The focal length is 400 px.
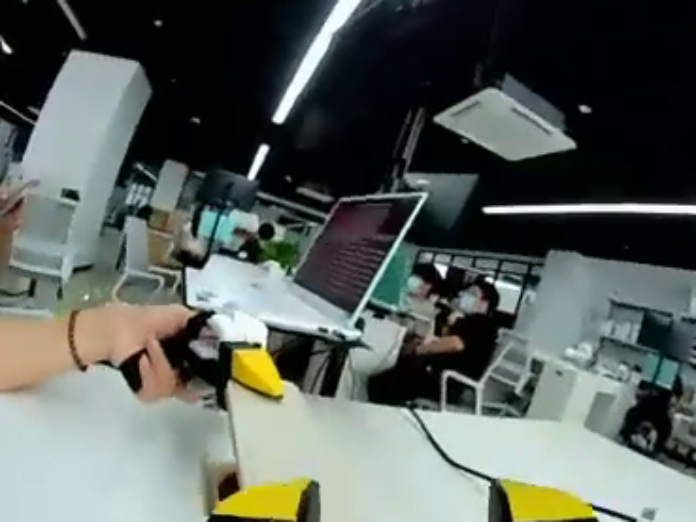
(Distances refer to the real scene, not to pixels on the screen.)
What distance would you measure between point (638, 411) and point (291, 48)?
477.9 centimetres

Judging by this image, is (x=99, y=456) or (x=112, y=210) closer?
(x=99, y=456)

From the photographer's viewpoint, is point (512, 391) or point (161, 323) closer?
point (161, 323)

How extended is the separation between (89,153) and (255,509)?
4.27 metres

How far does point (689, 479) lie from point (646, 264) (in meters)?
5.02

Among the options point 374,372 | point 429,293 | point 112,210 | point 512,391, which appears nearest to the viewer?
point 374,372

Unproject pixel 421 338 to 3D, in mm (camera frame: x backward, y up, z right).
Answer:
(-2193, -437, 413)

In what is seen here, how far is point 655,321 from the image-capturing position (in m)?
2.82

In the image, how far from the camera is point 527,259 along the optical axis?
5519 mm

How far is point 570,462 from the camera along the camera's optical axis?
0.56m

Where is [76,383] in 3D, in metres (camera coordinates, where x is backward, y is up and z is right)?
(-0.357, -0.124, -0.312)

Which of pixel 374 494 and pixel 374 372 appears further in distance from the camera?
pixel 374 372

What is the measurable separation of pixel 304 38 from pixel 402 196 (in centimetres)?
301.3

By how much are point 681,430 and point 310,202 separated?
16.352 feet

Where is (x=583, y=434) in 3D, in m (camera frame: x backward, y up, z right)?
(-0.776, -0.418, 0.567)

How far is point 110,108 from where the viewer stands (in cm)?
336.2

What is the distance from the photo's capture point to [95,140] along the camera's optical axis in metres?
3.30

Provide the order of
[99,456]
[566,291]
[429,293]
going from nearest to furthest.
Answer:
[99,456]
[429,293]
[566,291]

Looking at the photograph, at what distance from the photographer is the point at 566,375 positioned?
2.73 meters

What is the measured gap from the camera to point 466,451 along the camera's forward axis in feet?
1.74

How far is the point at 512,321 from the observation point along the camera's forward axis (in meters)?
5.33

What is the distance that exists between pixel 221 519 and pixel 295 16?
11.143ft

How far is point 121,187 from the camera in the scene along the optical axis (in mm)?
4490
